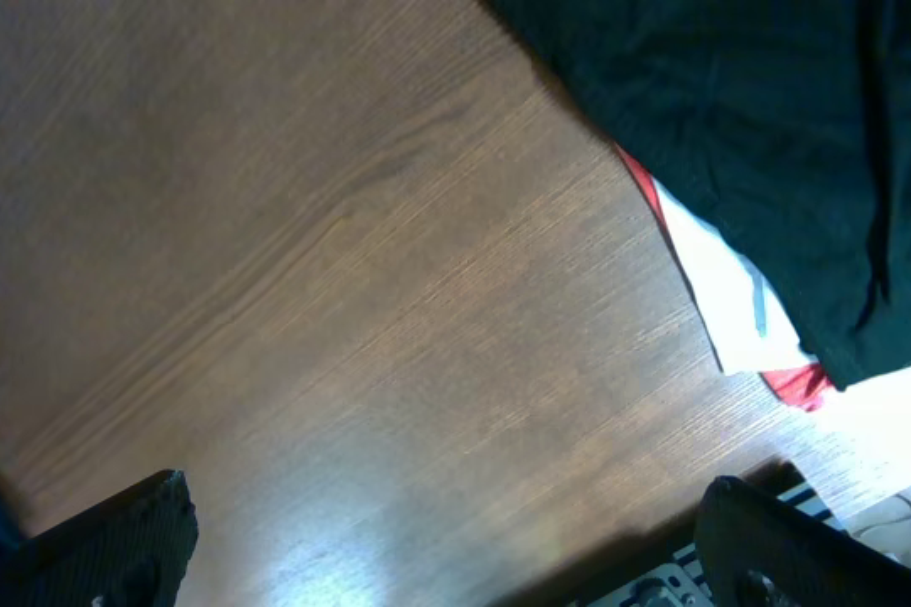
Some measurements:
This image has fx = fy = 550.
Which way and how far, horizontally and vertically, to line the fingers up with the black garment at column 797, row 110? [inches]
right 7.3 inches, up 1.7 inches
After going 4 inches forward, am I still short of the black garment at column 797, row 110?
yes
